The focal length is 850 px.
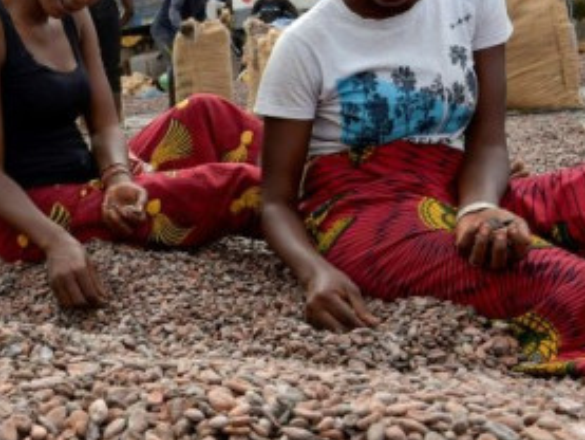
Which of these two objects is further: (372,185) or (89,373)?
(372,185)

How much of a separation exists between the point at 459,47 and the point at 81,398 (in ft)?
4.21

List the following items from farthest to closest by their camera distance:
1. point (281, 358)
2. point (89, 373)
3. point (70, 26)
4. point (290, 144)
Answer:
point (70, 26) → point (290, 144) → point (281, 358) → point (89, 373)

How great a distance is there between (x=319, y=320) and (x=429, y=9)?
0.77 meters

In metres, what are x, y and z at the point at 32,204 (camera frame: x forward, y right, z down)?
(2.15, -0.68, -0.04)

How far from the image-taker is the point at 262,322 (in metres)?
1.89

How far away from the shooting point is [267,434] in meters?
1.13

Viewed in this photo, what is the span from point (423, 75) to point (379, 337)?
2.11 ft

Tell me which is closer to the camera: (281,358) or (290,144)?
(281,358)

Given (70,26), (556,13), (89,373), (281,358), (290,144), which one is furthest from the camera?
(556,13)

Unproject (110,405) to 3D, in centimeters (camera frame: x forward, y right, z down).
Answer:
(123, -27, 27)

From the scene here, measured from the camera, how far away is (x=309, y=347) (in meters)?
1.73

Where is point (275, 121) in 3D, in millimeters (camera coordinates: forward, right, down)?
(2008, -46, -224)

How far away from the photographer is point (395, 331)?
178 cm

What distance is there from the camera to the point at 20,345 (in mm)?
1468

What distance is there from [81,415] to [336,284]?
77 centimetres

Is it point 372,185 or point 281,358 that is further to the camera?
point 372,185

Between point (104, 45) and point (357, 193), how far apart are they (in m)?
2.92

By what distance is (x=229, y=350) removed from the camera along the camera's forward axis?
1.74 metres

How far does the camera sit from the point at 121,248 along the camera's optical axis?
2.30 meters

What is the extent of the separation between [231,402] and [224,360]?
31cm

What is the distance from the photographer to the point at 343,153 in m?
2.09

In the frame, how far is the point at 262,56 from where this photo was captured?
588cm
